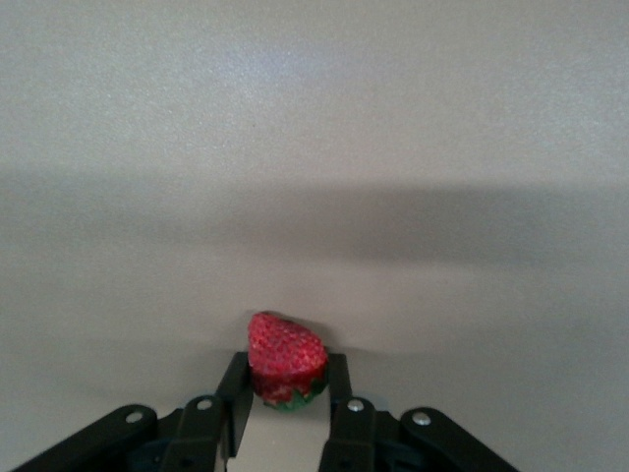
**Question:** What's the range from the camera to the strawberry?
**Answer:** 5.5 inches or so.

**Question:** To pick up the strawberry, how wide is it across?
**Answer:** My estimate is 1.2 inches.

